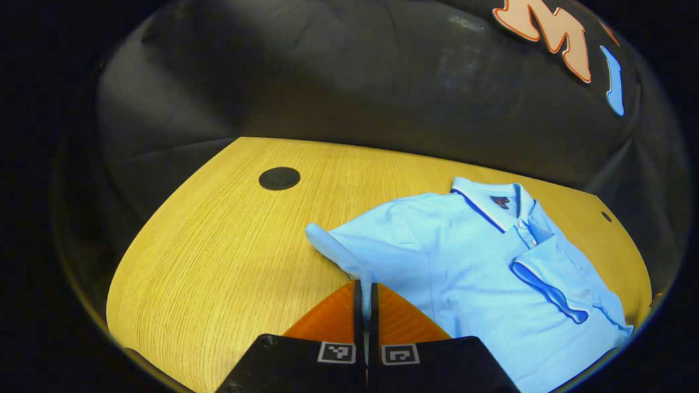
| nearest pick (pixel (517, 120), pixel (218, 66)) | pixel (218, 66) |
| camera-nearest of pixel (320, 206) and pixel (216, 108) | pixel (320, 206) |
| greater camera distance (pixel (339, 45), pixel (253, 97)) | pixel (253, 97) |
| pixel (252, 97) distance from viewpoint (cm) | 30.2 |
